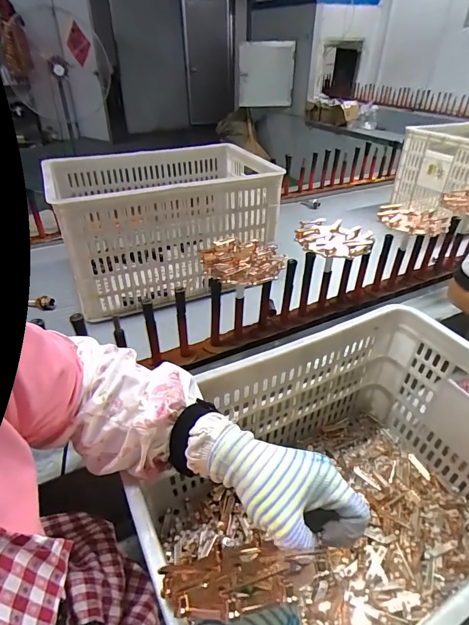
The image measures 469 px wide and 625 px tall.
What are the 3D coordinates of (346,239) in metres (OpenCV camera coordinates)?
(0.211, -0.138, 0.695)

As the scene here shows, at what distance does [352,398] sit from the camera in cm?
73.9

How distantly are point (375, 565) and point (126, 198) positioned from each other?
69.5cm

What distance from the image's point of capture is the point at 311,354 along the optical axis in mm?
584

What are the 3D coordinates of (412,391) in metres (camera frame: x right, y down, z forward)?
(0.329, 0.146, 0.684)

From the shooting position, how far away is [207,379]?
51.2cm

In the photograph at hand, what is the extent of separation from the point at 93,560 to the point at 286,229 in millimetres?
1043

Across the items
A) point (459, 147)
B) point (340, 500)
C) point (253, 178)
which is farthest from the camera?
point (459, 147)

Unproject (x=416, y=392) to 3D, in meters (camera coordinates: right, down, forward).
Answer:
(0.334, 0.146, 0.678)

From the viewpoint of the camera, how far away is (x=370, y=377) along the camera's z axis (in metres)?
0.74

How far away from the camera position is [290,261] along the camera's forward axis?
0.67 m

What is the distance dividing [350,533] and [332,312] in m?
0.50

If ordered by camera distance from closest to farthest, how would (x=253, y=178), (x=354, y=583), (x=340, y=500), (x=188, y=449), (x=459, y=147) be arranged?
(x=340, y=500) → (x=188, y=449) → (x=354, y=583) → (x=253, y=178) → (x=459, y=147)

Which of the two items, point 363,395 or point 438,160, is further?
point 438,160

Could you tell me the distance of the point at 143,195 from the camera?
2.101 ft

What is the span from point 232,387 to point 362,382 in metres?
0.32

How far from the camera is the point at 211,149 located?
907mm

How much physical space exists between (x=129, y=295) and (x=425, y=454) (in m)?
0.66

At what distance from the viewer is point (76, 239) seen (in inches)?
25.24

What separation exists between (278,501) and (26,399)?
0.732 ft

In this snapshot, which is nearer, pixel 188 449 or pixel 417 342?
pixel 188 449

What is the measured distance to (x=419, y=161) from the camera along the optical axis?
3.761 ft

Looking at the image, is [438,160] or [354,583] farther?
[438,160]
